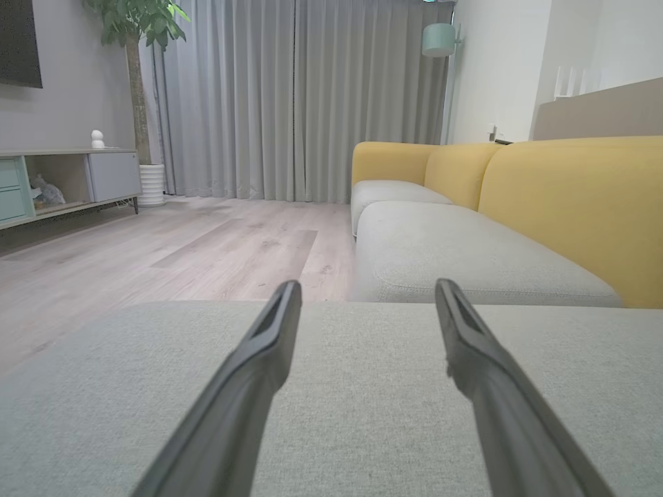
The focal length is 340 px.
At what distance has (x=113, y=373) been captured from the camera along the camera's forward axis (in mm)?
327

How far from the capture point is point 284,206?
3.43 m

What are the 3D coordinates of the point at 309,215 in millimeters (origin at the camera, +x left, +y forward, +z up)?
(187, 3039, 296)

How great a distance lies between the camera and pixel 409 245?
0.83 metres

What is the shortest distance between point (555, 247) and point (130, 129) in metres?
3.51

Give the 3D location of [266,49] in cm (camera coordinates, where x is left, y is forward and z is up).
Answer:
(63.3, 342.6, 195.6)

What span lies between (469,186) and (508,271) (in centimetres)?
118.1

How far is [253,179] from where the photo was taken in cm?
376.6

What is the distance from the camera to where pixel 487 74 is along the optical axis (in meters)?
2.33

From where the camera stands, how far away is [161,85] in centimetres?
357.9

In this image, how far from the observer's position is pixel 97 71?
276.7cm

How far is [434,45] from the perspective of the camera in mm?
2864

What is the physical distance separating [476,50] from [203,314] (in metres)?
2.99

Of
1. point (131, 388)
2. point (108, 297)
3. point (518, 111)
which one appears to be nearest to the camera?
point (131, 388)

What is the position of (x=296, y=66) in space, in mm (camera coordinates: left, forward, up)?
(339, 3442, 1807)

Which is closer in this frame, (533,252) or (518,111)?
(533,252)

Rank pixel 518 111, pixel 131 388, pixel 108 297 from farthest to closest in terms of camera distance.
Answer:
pixel 518 111
pixel 108 297
pixel 131 388

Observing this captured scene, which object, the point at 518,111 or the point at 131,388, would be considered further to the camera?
the point at 518,111

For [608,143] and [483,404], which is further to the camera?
[608,143]

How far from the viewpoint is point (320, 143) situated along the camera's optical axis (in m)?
3.62

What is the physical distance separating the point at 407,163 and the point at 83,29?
2607mm

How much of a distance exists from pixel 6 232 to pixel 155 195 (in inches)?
44.10

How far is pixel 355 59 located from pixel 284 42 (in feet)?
2.33
